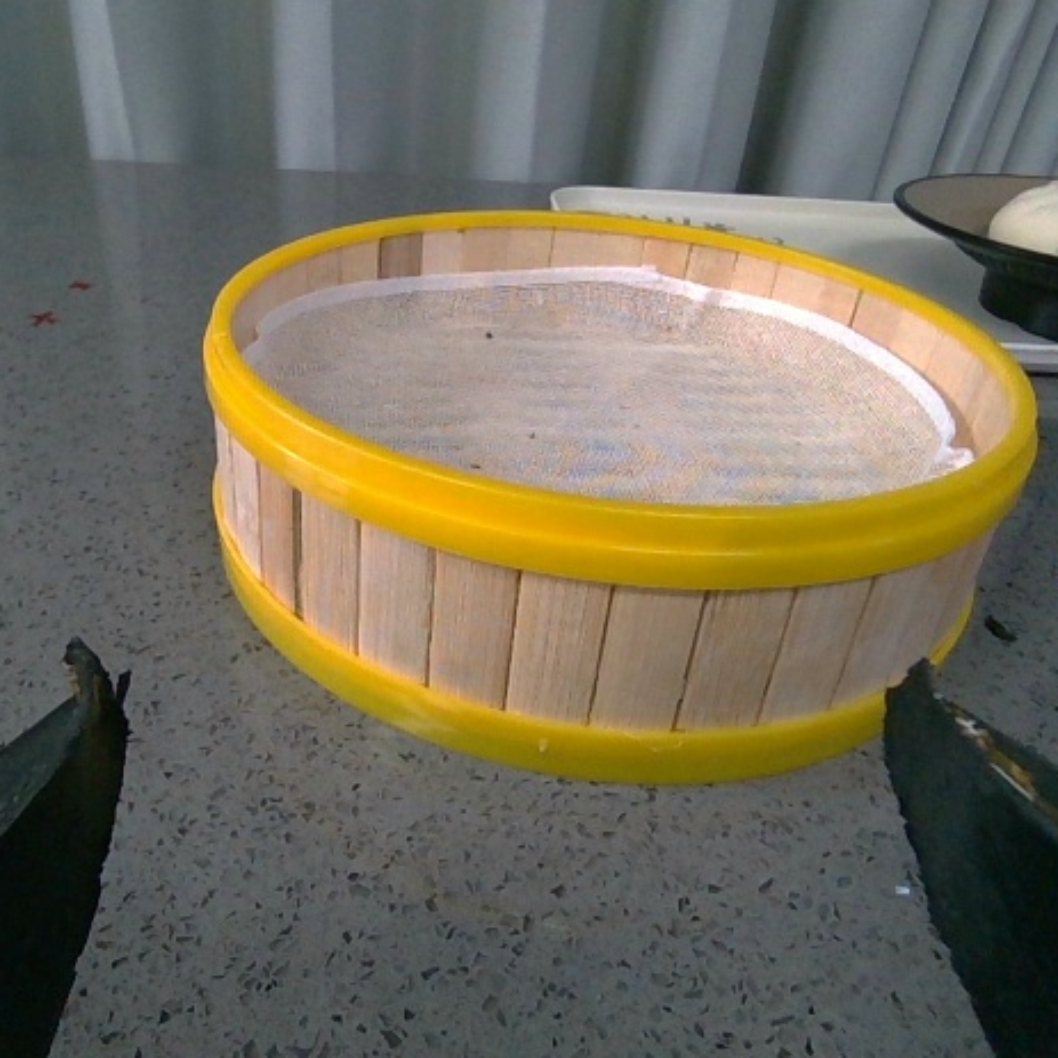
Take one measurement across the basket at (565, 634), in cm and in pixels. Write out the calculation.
Real size ≈ 17.5 cm
Edges: (218, 446), (986, 549)
Apparent size = √((986 − 218)² + (549 − 446)²) = 775 px
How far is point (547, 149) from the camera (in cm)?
70.9
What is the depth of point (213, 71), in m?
0.704
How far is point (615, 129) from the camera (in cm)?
72.5
